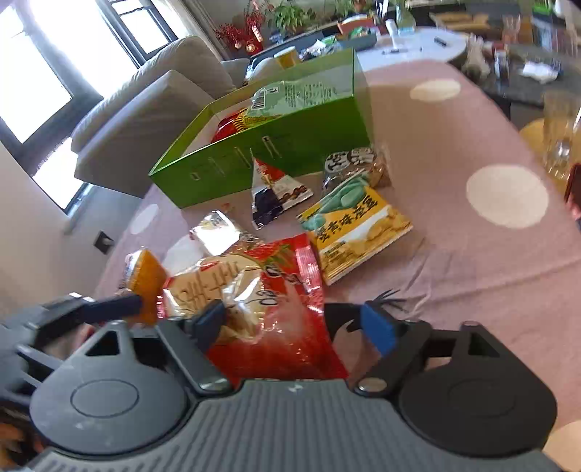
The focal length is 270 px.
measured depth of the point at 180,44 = 0.486 m
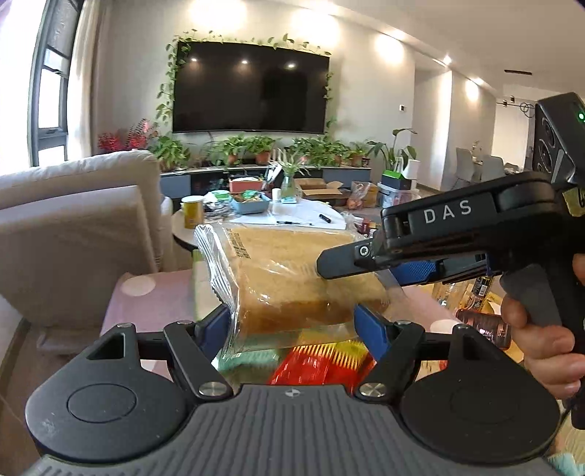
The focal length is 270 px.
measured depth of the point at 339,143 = 2.748 m
